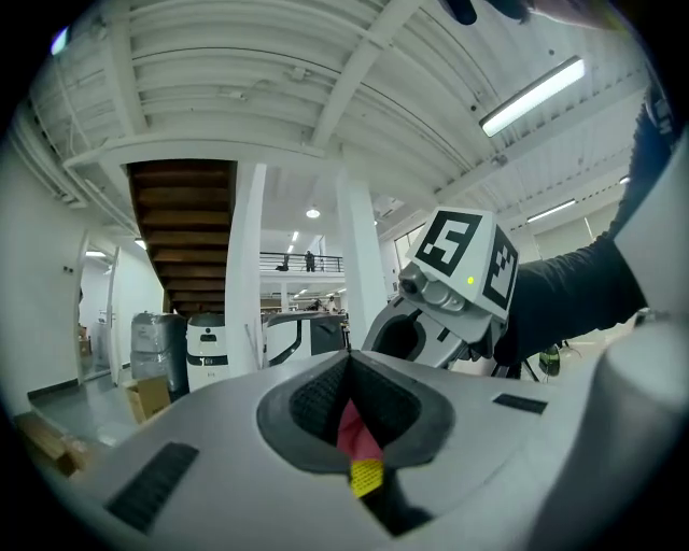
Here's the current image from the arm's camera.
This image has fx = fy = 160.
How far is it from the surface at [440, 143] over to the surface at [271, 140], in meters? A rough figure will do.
1.72 m
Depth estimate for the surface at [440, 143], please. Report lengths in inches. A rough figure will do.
54 in from the camera.
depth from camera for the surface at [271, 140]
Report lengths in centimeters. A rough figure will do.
107 cm, roughly.
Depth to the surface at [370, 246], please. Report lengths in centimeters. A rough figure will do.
Close to 125 cm.
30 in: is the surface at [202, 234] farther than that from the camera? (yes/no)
yes
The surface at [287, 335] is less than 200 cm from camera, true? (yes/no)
yes
